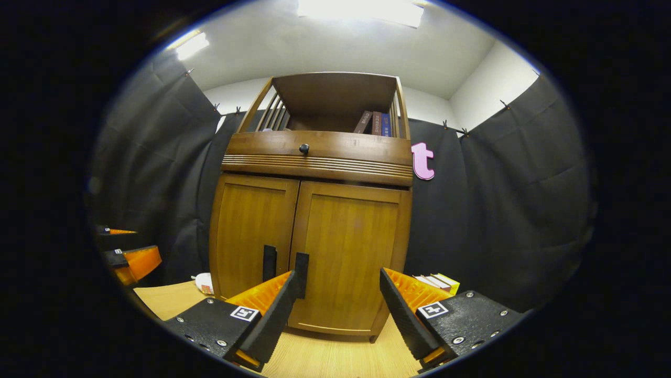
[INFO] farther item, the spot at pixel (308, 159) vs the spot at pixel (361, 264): The spot at pixel (308, 159).
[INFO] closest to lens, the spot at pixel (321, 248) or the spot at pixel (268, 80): The spot at pixel (321, 248).
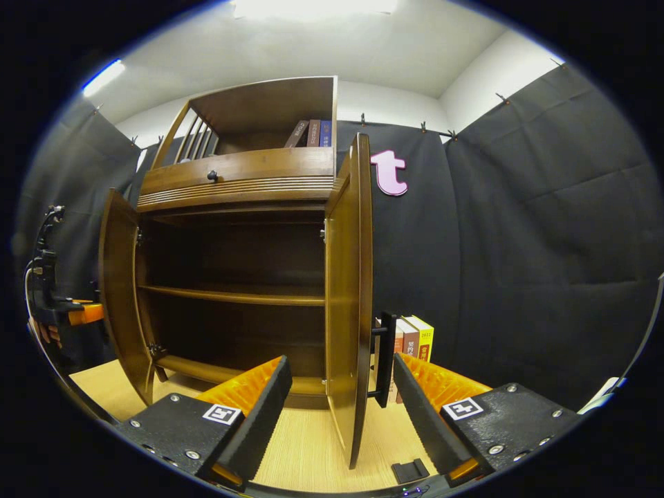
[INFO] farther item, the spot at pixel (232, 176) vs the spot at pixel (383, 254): The spot at pixel (383, 254).
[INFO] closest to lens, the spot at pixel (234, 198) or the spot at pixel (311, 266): The spot at pixel (234, 198).
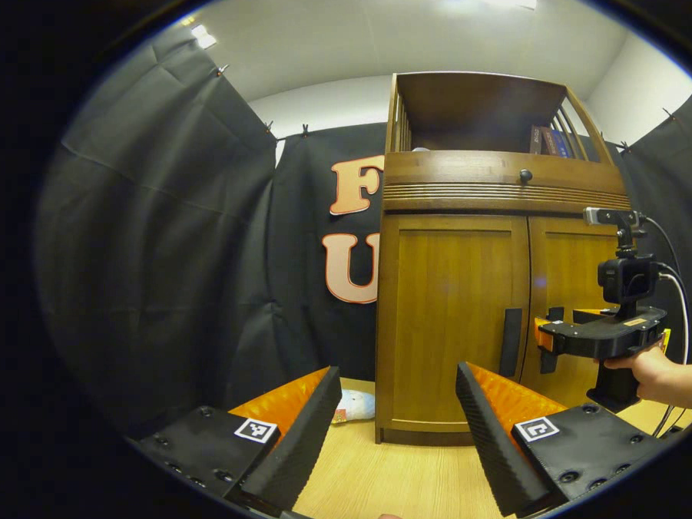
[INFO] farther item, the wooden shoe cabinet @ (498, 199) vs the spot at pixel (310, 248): The spot at pixel (310, 248).
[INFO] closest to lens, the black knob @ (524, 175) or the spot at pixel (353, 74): The black knob @ (524, 175).
